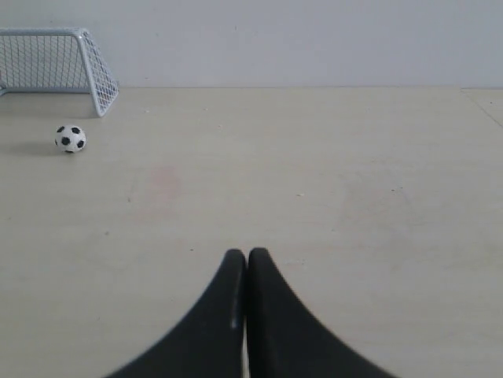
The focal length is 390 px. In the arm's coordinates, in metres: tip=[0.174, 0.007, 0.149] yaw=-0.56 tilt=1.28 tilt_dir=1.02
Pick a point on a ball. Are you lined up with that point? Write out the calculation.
Ball: at (71, 138)
Where the gripper would land if lowered vertically: below the image
Gap right in the image ≈ -0.223 m
Gap up in the image ≈ 0.337 m
Image right, in the arm's axes = (cos(yaw), sin(yaw)) = (cos(-0.56), sin(-0.56)) = (0.847, -0.531)
Image up, in the arm's axes = (-sin(yaw), cos(yaw)) = (0.531, 0.847)
Move = gap right · image right + gap up · image up = -0.223 · (0.847, -0.531) + 0.337 · (0.531, 0.847) = (-0.010, 0.404) m
New position = tip + move = (0.174, 0.007) + (-0.010, 0.404) = (0.164, 0.411) m
Length of the move = √((-0.010)² + 0.404²) = 0.404 m
Lined up (within 0.02 m)? 0.404 ≥ 0.02, so no
